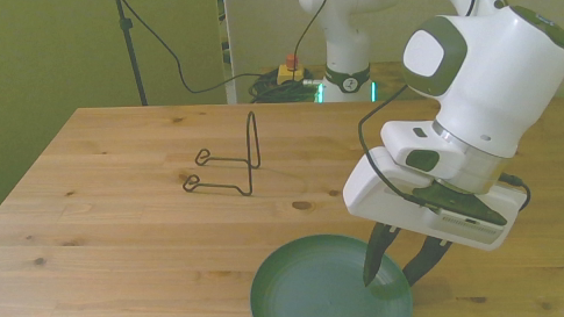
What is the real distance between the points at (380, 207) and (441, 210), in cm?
6.8
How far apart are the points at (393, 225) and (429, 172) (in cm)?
8.9
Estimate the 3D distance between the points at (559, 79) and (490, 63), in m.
0.062
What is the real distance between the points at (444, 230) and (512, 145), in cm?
12.5
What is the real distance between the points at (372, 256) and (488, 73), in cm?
24.2
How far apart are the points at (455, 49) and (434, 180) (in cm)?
13.7
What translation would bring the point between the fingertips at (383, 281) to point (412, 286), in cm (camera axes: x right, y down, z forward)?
3.3, 0.3, -1.0
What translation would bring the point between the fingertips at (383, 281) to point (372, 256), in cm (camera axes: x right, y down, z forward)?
-2.0, -4.1, -3.4
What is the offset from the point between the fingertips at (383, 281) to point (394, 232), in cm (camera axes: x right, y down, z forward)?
0.3, -7.1, -4.8
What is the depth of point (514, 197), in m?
0.501
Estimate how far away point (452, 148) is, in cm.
45.1
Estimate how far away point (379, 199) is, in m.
0.489
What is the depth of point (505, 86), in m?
0.417
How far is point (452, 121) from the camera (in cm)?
45.5
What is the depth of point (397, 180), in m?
0.483
